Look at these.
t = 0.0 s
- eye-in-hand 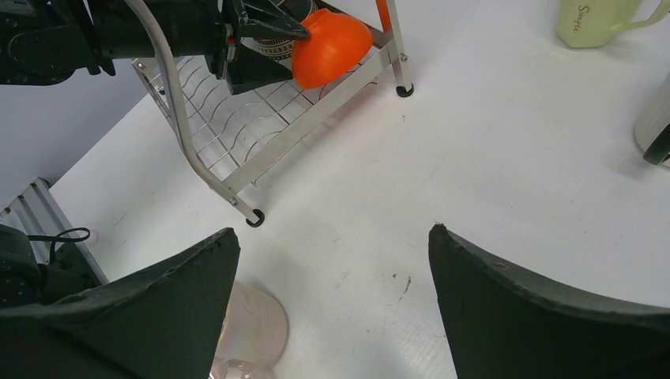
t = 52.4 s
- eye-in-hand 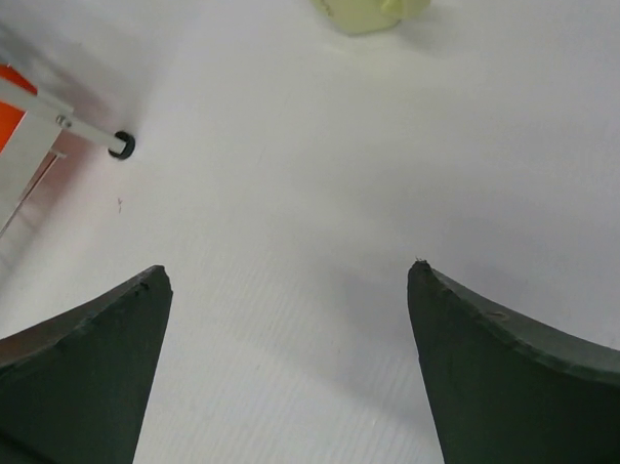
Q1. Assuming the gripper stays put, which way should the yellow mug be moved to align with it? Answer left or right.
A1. left

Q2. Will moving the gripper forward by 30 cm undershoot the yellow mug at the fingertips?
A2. No.

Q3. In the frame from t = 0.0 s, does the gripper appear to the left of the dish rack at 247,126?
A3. No.

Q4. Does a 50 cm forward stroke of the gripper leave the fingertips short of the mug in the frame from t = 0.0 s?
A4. No.

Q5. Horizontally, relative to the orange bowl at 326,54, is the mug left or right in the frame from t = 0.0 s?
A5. right

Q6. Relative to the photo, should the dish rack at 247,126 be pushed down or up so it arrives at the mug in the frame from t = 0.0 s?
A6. up

